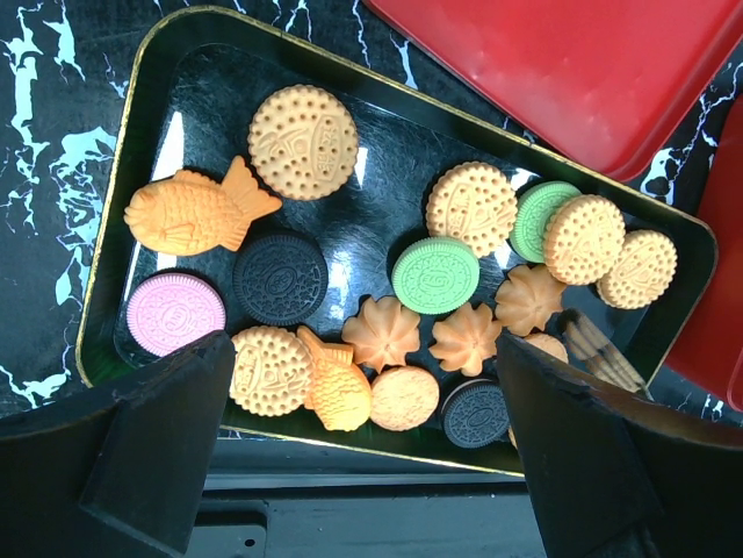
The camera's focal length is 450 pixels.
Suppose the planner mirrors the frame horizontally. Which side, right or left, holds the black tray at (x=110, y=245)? right
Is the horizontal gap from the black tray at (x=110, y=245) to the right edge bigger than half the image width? yes
